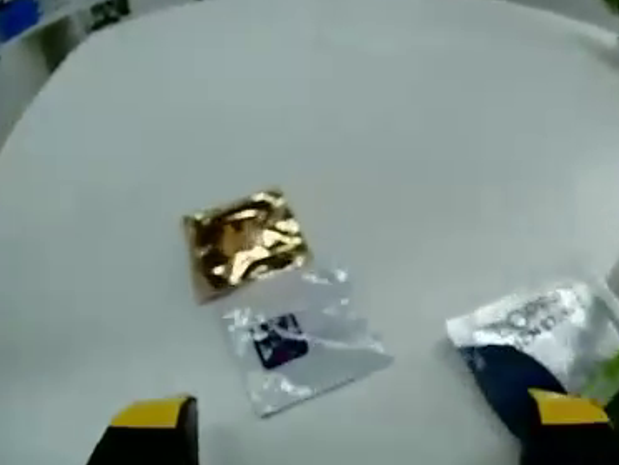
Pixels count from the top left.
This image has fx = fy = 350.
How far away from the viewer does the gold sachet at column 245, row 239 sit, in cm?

19.1

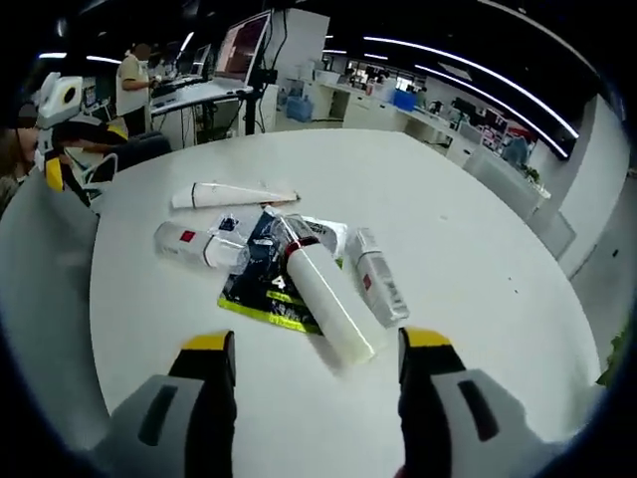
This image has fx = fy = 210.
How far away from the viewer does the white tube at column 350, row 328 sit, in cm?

15.5

